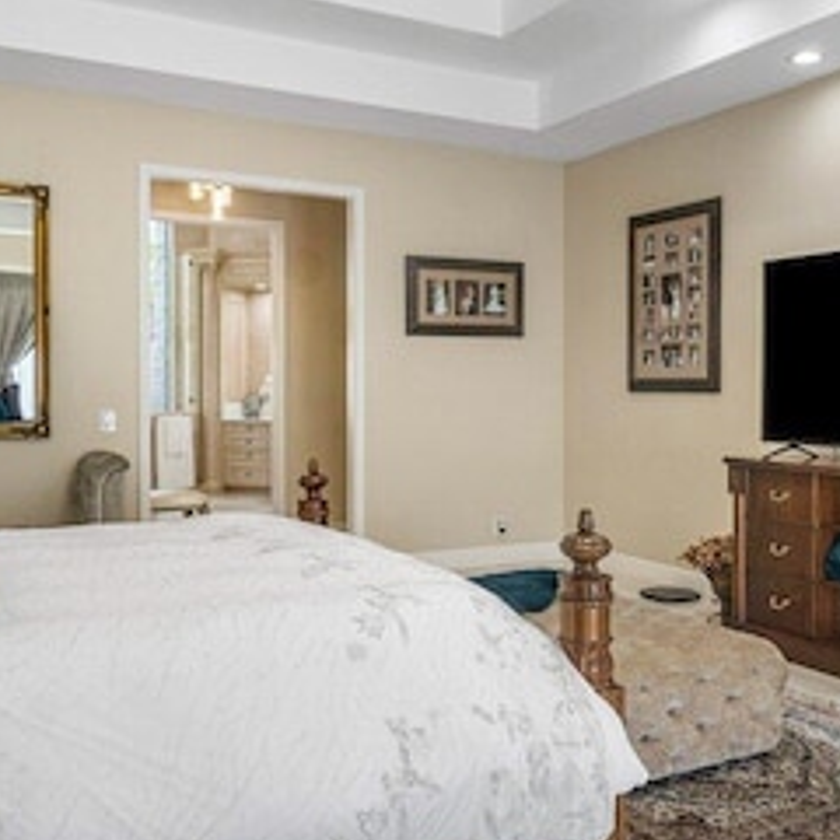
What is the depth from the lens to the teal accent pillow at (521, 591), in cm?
404.7
